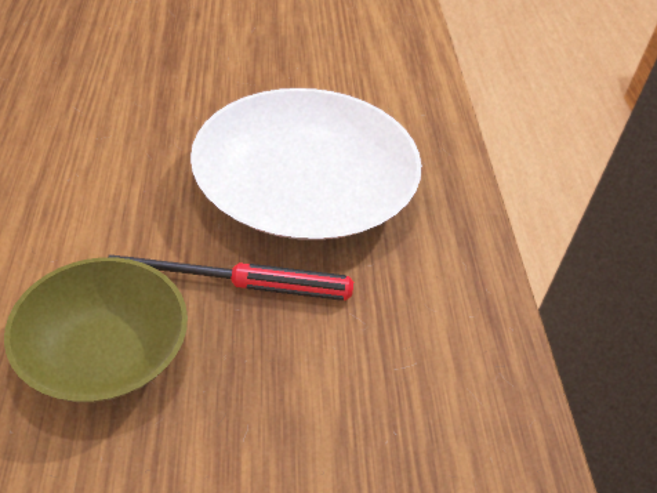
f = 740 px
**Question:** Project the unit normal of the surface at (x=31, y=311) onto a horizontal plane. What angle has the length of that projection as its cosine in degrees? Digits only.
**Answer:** 31

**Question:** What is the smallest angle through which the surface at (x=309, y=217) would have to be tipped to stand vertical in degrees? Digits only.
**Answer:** 89

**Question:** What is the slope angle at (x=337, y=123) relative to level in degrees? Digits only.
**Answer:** 37

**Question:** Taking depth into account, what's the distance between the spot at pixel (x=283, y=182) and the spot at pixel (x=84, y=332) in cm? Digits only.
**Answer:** 17

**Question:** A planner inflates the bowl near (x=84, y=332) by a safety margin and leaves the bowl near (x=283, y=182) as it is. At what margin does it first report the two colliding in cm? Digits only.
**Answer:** 6

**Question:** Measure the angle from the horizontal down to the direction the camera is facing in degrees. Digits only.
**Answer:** 46

